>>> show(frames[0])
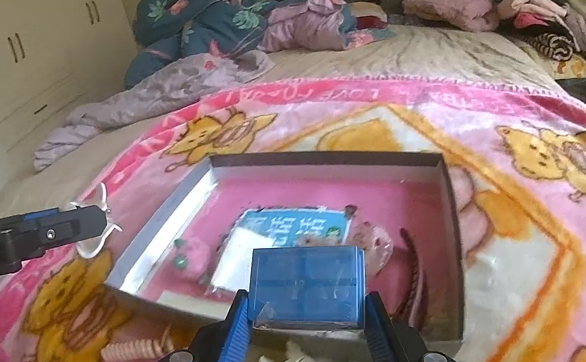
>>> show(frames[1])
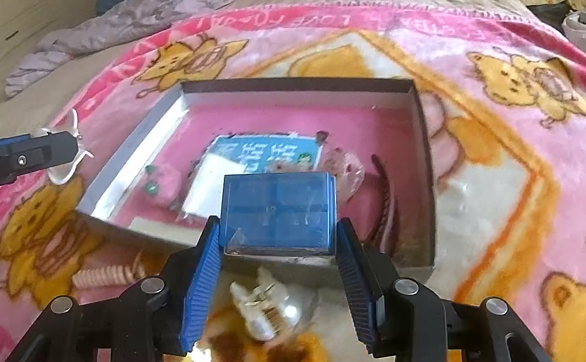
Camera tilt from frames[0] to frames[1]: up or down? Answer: down
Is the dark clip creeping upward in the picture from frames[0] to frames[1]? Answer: yes
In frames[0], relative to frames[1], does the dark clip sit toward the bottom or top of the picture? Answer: bottom
